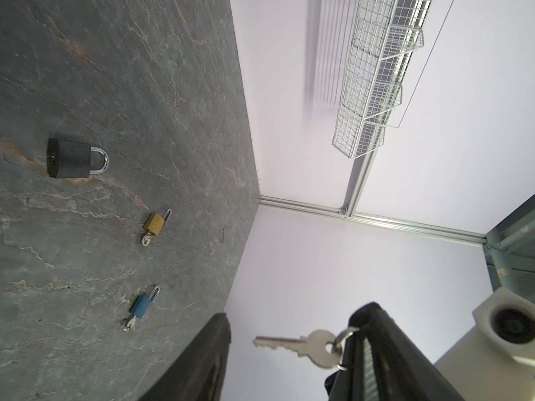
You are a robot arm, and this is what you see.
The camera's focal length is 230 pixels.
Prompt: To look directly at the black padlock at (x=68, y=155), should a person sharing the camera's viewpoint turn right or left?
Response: Left

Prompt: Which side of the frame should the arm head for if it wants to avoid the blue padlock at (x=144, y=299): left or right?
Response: Right

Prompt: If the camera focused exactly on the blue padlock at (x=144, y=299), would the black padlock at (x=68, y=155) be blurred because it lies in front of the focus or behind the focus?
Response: In front of the focus

